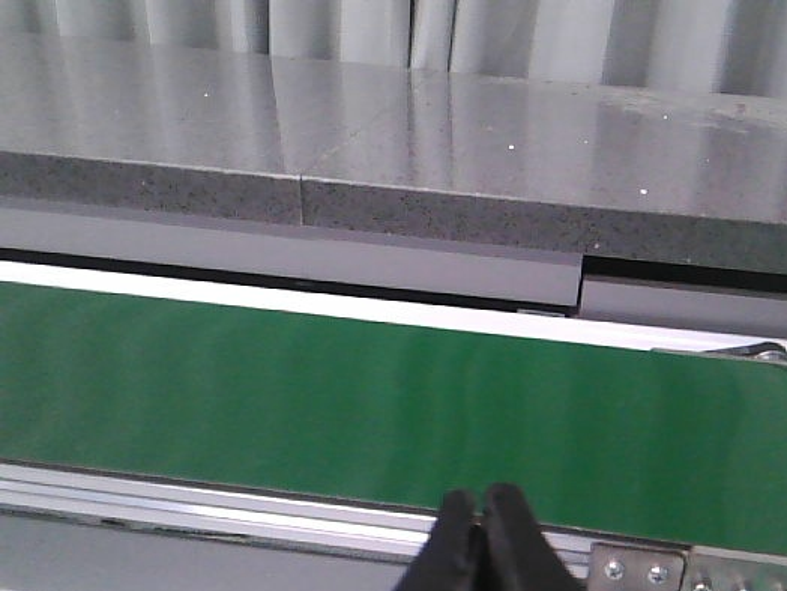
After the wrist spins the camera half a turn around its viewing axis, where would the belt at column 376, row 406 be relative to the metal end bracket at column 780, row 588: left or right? right
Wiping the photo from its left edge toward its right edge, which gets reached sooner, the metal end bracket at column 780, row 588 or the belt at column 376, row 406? the belt
